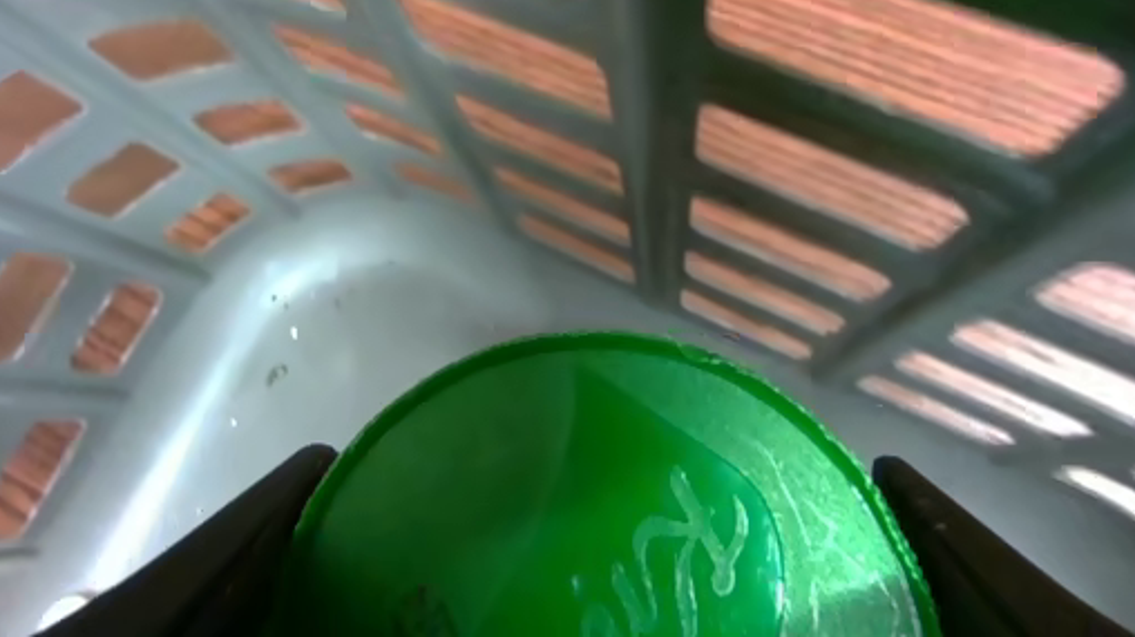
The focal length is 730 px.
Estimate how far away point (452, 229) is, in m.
0.17
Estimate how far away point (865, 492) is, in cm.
6.8
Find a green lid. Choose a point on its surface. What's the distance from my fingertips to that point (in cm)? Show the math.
Where the fingertips would meet: pixel (592, 494), depth ~ 9.5 cm
Green lid: pixel (593, 490), depth ~ 6.8 cm
Ahead = object depth - fingertip depth = 6.8 - 9.5 = -2.7 cm
Right of the fingertips ~ 0.0 cm
Down from the fingertips ~ -1.0 cm
Straight-line distance = sqrt(ahead**2 + right**2 + down**2) = sqrt((-2.7)**2 + 0.0**2 + (-1.0)**2) = 2.9 cm
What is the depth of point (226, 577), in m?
0.06
